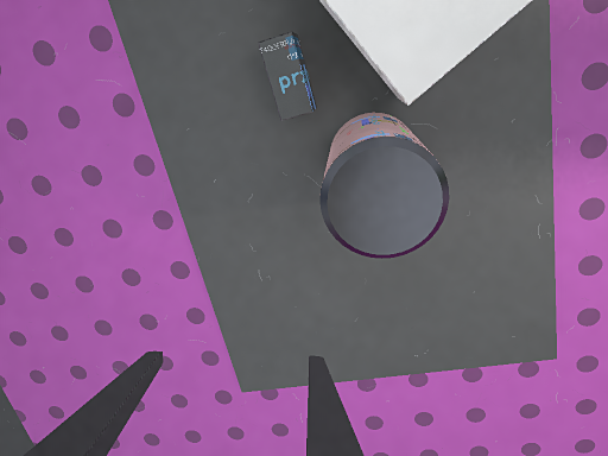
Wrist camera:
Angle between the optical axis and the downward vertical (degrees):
22°
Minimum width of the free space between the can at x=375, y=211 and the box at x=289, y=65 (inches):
1 in
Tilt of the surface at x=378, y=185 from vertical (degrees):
90°
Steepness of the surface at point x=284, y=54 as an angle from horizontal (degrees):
0°
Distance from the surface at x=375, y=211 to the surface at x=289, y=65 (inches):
5 in
